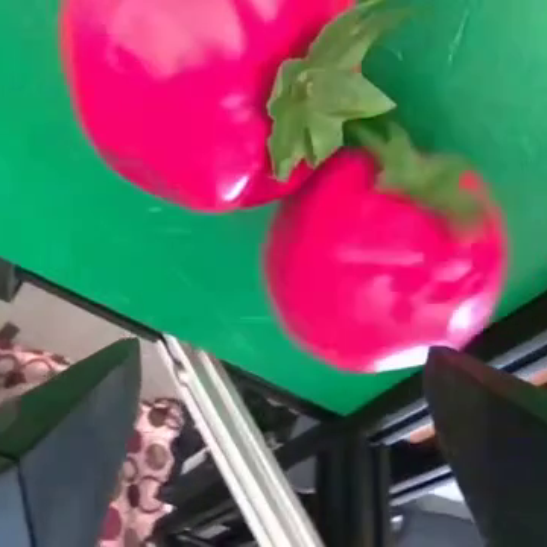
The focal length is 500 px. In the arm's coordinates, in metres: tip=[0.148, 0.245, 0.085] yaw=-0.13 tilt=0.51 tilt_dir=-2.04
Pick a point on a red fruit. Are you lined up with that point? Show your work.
Red fruit: pixel (383, 280)
Going straight down, the gripper lands at: (299, 278)
Error right in the picture ≈ 0.019 m
Error up in the picture ≈ 0.007 m
Picture right, in the arm's axes = (cos(yaw), sin(yaw)) = (cos(-0.13), sin(-0.13)) = (0.992, -0.130)
Picture up, in the arm's axes = (-sin(yaw), cos(yaw)) = (0.130, 0.992)
Move = error right × picture right + error up × picture up = 0.019 × (0.992, -0.130) + 0.007 × (0.130, 0.992) = (0.020, 0.004) m
Goal = tip + move = (0.148, 0.245) + (0.020, 0.004) = (0.168, 0.249) m
Distance to move = √(0.020² + 0.004²) = 0.02040 m
Lined up (within 0.02 m)? 0.02040 ≥ 0.02, so no
